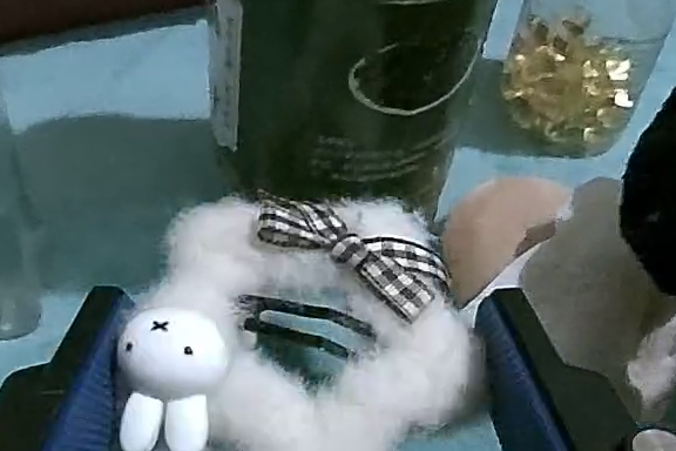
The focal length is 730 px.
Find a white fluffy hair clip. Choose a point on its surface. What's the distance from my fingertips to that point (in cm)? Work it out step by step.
Where the fingertips would meet: at (301, 308), depth ≈ 13.1 cm
White fluffy hair clip: at (364, 268), depth ≈ 11.5 cm
Forward = object depth - fingertip depth = 11.5 - 13.1 = -1.6 cm
Right of the fingertips ≈ 1.0 cm
Down from the fingertips ≈ -1.1 cm
Total distance = √(forward² + right² + down²) = √((-1.6)² + 1.0² + (-1.1)²) = 2.2 cm
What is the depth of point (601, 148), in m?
0.208
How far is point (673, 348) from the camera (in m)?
0.142
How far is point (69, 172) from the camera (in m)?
0.189
